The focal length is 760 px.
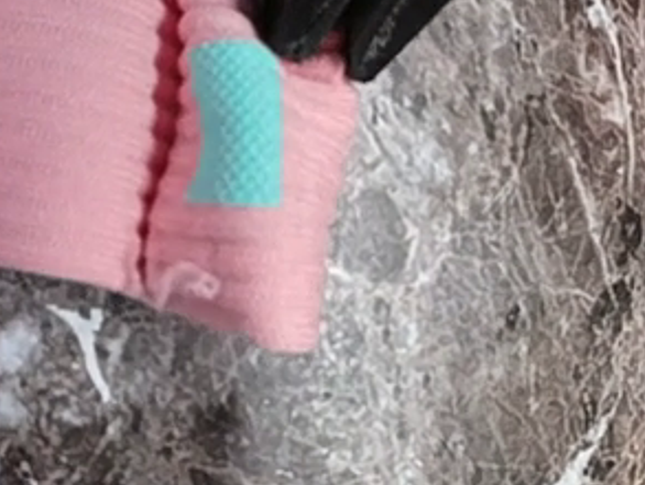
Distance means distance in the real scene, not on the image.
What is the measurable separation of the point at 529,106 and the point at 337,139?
2.19 inches

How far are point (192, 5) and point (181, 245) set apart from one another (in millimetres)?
33

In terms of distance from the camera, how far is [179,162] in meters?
0.100

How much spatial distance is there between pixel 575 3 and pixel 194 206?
3.87 inches

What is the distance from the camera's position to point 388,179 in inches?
5.23

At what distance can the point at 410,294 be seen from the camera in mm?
137

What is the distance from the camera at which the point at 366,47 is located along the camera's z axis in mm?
101

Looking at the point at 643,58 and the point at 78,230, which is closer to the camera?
the point at 78,230

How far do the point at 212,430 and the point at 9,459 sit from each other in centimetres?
3.4

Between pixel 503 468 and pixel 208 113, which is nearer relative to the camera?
pixel 208 113

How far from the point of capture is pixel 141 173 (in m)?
0.102

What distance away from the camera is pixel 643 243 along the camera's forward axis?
164mm

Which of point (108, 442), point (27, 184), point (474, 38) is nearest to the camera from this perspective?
point (27, 184)

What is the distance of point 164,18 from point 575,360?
0.367ft

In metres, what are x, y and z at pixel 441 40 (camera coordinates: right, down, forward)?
(0.022, -0.037, 0.135)

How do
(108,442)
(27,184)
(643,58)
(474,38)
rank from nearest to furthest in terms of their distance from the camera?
(27,184), (108,442), (474,38), (643,58)

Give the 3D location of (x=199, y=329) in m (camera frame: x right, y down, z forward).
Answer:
(-0.020, 0.014, 0.121)

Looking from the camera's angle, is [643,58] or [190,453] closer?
[190,453]

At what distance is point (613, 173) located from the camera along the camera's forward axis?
15.8cm

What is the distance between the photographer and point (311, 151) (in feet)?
0.338

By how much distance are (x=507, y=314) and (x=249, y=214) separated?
7.1 cm

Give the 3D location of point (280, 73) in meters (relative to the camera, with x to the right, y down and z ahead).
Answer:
(-0.006, -0.023, 0.100)

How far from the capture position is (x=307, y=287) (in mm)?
102
